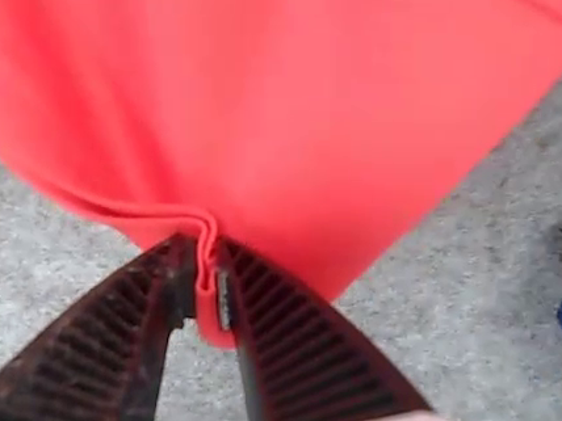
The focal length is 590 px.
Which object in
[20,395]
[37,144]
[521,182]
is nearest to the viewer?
[20,395]

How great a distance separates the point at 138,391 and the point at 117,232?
0.078 m

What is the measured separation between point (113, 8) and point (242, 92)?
0.035m

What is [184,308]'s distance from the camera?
0.413ft

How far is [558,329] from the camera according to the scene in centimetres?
18.7

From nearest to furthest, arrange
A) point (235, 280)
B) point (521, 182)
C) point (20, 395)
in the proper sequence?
point (20, 395) < point (235, 280) < point (521, 182)

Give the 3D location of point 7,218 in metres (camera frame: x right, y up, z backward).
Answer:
(-0.077, -0.002, -0.163)

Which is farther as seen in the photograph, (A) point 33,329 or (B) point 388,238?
(A) point 33,329

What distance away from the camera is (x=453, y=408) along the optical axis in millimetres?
203

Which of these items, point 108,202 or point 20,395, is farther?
point 108,202

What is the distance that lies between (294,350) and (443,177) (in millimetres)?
68

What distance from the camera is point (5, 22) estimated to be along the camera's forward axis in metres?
0.127

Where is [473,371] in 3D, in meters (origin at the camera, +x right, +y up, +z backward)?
(0.060, -0.050, -0.195)

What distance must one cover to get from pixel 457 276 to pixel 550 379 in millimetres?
53

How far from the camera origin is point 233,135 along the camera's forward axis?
5.62 inches

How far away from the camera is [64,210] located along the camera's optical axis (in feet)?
0.526

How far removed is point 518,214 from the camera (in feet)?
0.543

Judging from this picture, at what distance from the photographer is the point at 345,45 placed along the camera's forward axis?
134 millimetres

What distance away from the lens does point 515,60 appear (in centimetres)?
13.5

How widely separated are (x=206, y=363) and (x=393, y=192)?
0.086m

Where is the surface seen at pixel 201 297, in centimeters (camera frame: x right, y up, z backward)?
(-1.7, -1.8, -12.6)

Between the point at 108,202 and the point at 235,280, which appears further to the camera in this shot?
the point at 108,202

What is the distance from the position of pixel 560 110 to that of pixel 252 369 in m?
0.104
